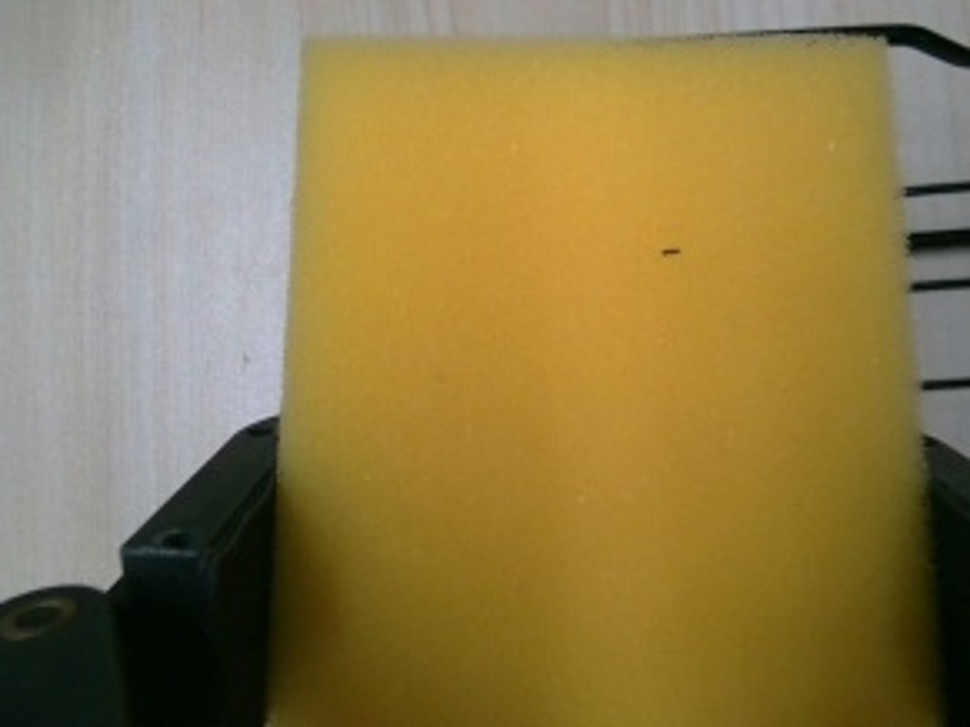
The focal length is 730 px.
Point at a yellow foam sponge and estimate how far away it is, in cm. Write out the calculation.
Location: (601, 565)
Edge pixels: (285, 420), (915, 420)
Size in pixels = 915 - 285 = 630 px
Actual size ≈ 6.0 cm
Distance = focal length * actual size / size in pixels = 730 * 6.0 / 630 = 7.0 cm
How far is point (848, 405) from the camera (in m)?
0.068
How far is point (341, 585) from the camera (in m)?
0.065
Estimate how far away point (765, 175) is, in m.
0.070
